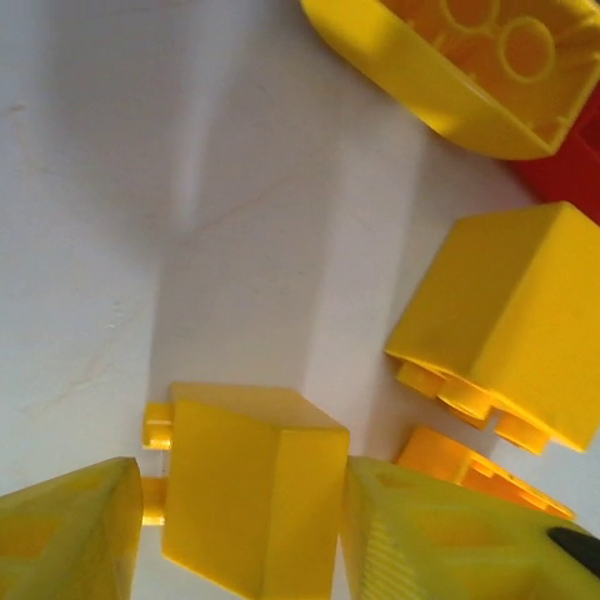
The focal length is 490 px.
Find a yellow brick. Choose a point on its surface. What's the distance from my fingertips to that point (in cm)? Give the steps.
Where the fingertips would meet: pixel (238, 482), depth ≈ 9.4 cm
Yellow brick: pixel (249, 494), depth ≈ 8.0 cm
Forward = object depth - fingertip depth = 8.0 - 9.4 = -1.4 cm
Right of the fingertips ≈ 0.1 cm
Down from the fingertips ≈ -0.3 cm
Straight-line distance = √(forward² + right² + down²) = √((-1.4)² + 0.1² + (-0.3)²) = 1.4 cm
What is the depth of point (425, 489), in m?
0.075
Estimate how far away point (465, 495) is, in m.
0.073
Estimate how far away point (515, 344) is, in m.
0.090
